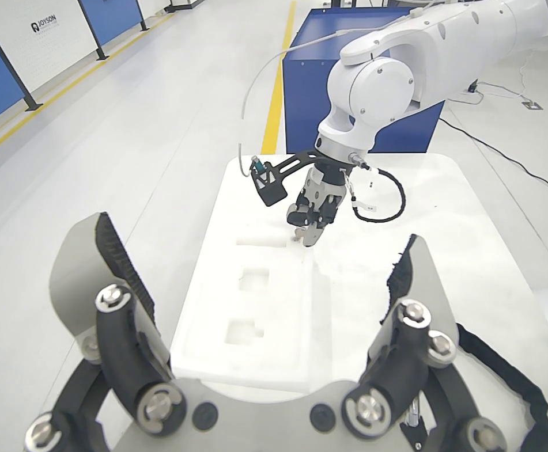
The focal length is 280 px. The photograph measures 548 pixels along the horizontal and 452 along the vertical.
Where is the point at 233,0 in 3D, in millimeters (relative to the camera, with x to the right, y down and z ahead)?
(-786, -4417, 5170)

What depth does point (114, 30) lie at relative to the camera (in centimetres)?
370.2

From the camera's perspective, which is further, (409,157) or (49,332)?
(49,332)

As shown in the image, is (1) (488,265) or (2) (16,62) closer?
(1) (488,265)

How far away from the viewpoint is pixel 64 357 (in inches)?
39.21

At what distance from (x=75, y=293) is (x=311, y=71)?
744 mm

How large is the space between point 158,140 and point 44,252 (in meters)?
1.072

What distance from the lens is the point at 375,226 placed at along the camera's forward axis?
1.904 ft

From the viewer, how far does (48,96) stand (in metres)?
2.821

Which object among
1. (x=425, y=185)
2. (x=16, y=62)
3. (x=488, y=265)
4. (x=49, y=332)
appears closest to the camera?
(x=488, y=265)

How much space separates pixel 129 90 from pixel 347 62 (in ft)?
10.093

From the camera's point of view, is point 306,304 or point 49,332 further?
point 49,332

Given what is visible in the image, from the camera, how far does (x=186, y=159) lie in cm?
182.5

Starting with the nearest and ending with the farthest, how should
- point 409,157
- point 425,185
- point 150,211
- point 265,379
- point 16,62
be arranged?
point 265,379, point 425,185, point 409,157, point 150,211, point 16,62

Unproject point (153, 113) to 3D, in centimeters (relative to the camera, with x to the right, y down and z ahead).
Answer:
(-103.6, -96.7, 230.9)

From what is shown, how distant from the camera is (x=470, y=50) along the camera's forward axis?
306 millimetres

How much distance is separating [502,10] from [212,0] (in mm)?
6877

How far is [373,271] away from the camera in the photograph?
0.508 meters

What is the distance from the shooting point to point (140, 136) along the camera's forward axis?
2.068m

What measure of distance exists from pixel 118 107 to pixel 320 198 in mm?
2740

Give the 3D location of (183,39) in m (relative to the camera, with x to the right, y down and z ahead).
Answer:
(-1.274, -2.634, 3.739)

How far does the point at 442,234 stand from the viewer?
1.816ft

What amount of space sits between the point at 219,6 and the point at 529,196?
584.1 centimetres
